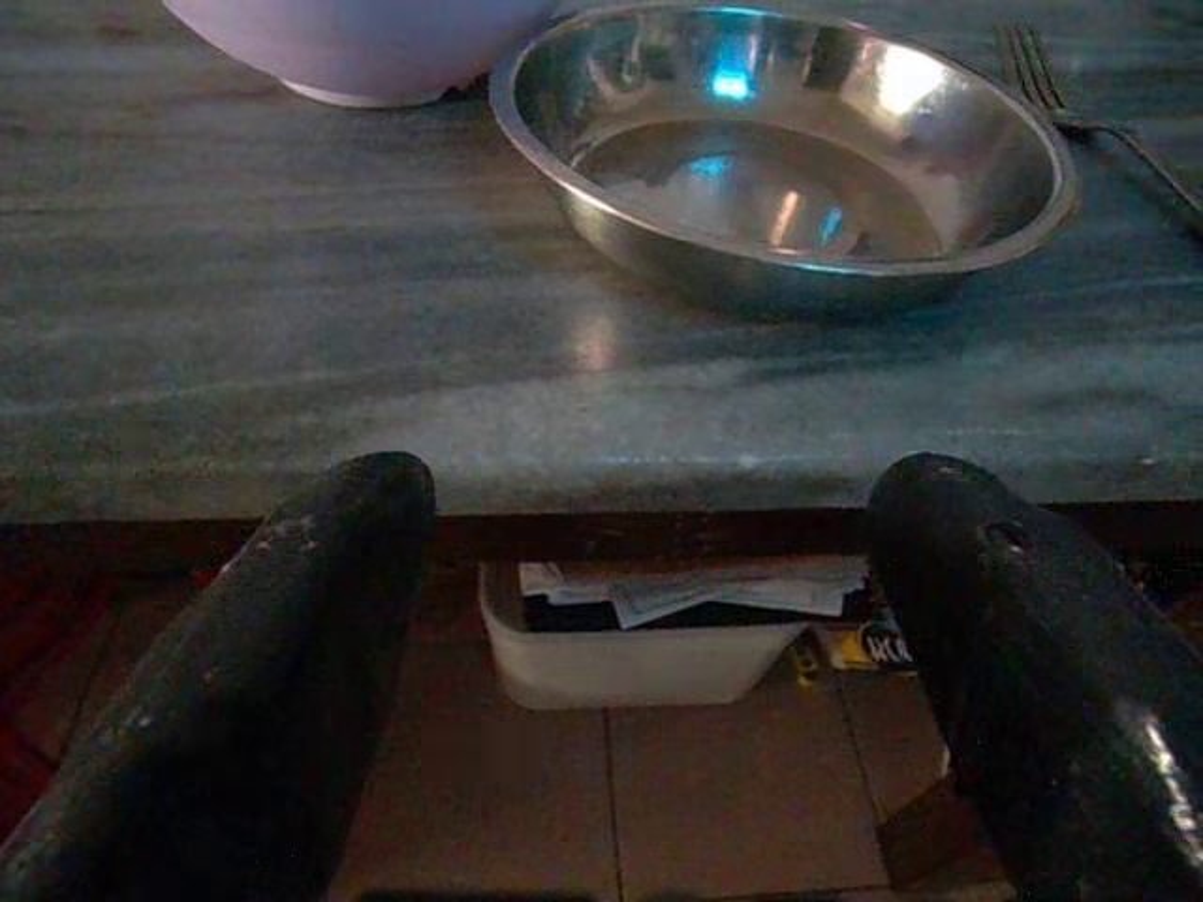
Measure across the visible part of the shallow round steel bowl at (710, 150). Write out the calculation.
Actual span ≈ 13.8 cm
Endpoints: (490, 107), (1062, 221)
Apparent span = √((1062 - 490)² + (221 - 107)²) = 583 px
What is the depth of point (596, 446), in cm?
15.7
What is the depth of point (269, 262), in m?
0.184
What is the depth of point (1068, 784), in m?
0.060
